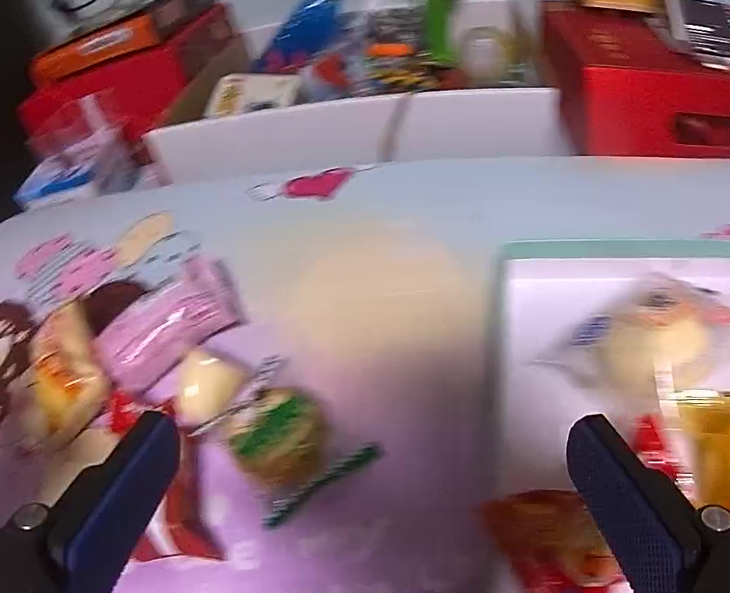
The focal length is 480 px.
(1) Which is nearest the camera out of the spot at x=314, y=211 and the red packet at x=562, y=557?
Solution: The red packet at x=562, y=557
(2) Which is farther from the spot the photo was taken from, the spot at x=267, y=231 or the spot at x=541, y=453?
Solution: The spot at x=267, y=231
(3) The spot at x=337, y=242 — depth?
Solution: ~338 millimeters
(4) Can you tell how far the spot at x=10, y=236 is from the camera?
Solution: ~449 millimeters
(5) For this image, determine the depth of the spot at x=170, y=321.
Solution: ~274 millimeters
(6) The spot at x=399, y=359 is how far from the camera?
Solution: ~266 millimeters
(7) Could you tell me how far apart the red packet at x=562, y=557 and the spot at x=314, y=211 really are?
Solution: ~293 millimeters
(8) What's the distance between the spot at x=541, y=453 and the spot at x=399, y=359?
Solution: ~95 millimeters
